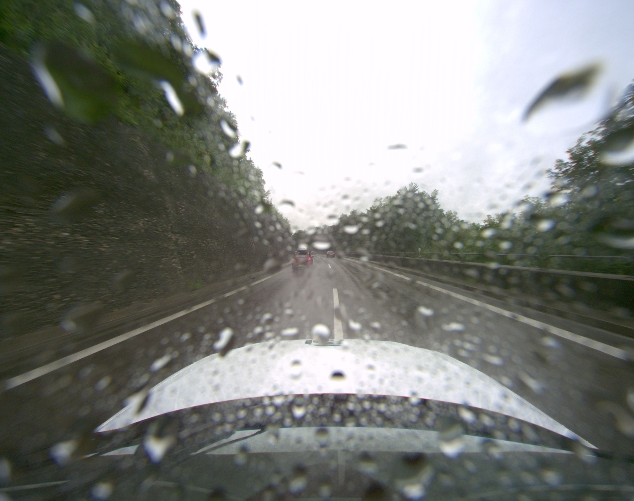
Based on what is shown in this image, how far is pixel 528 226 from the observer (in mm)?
17509

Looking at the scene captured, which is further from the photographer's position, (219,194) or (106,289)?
(219,194)

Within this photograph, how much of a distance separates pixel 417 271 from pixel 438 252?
11.3 metres

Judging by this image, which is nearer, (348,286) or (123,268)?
(123,268)

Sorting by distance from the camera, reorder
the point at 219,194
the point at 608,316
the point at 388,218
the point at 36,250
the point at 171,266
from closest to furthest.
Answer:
the point at 608,316, the point at 36,250, the point at 171,266, the point at 219,194, the point at 388,218

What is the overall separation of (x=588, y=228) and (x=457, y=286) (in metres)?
6.77

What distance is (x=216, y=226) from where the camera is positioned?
1308 centimetres

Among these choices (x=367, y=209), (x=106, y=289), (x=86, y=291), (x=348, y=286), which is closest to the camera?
(x=86, y=291)

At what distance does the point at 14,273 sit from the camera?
14.0ft

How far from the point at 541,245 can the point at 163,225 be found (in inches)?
808

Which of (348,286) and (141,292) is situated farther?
(348,286)

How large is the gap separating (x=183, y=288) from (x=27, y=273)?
438 centimetres

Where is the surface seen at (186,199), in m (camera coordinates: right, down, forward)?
(-6.17, -2.23, 10.85)

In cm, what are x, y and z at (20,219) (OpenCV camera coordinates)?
(-588, -57, 464)

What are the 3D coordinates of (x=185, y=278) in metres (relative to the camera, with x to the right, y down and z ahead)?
(-5.14, 1.11, 8.95)

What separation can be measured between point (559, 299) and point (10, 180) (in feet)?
40.3

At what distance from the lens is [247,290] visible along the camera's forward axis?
31.0ft

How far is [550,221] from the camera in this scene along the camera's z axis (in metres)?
14.1

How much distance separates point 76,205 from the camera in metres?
5.77

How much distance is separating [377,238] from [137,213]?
39.8 m

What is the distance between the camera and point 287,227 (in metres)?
48.9

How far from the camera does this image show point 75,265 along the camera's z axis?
209 inches

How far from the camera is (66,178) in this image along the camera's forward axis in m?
5.75
